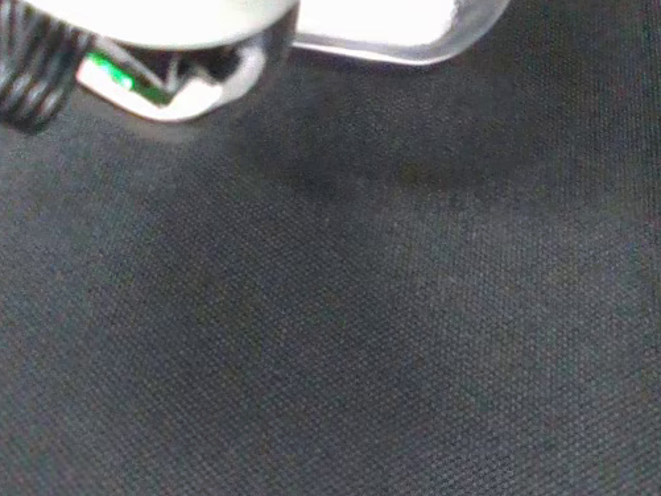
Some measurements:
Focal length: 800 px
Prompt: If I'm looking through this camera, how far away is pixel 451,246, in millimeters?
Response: That's 119 mm.

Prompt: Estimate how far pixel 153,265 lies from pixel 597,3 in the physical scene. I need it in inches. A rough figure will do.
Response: 4 in

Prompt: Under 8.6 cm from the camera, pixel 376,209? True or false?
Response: false

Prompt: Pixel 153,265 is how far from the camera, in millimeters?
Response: Estimated at 119 mm.

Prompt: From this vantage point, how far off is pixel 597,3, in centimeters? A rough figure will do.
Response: Around 15 cm.

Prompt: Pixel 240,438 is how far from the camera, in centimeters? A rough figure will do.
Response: 10 cm or so.

